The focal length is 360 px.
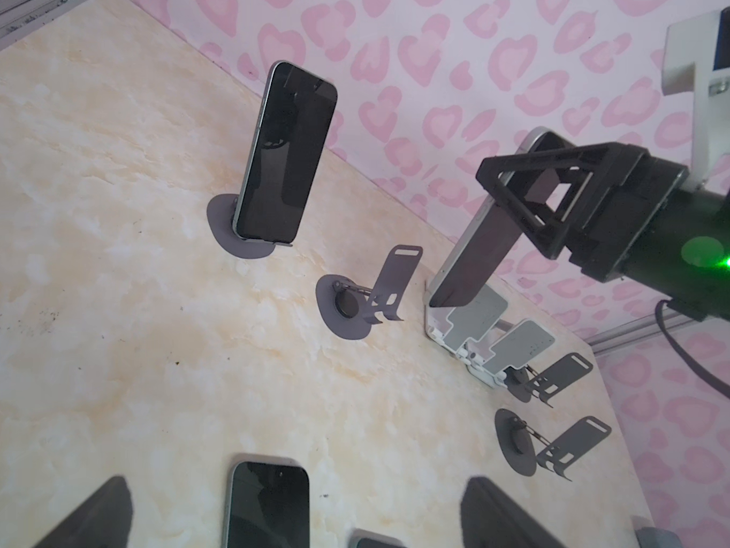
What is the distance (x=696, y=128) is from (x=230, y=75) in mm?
512

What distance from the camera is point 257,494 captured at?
262mm

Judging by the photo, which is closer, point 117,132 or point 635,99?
point 117,132

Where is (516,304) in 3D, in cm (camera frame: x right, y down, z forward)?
(28.7, 5.9, 77.5)

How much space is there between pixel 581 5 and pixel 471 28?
12.3cm

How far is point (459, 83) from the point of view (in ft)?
1.876

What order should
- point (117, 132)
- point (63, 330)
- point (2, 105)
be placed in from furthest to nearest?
1. point (117, 132)
2. point (2, 105)
3. point (63, 330)

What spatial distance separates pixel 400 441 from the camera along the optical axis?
1.315 feet

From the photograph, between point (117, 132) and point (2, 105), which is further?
point (117, 132)

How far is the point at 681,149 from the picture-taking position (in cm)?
64.1

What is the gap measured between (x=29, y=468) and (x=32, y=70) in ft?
1.144

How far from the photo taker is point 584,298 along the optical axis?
866 mm

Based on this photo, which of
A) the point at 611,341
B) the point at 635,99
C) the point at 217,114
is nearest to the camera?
the point at 217,114

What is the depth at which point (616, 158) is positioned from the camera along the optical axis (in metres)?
0.227

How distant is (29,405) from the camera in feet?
0.639

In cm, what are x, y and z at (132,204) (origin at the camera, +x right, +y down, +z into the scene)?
(-22.5, -6.3, 31.4)

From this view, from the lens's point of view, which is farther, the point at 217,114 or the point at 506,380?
the point at 506,380

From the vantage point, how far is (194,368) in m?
0.282

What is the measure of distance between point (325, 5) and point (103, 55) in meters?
0.291

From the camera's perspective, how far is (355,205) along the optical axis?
570 millimetres

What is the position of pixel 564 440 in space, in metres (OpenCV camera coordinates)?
(0.239, 0.194, 0.490)

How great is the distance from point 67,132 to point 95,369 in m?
0.223

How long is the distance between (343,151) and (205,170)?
0.299 m
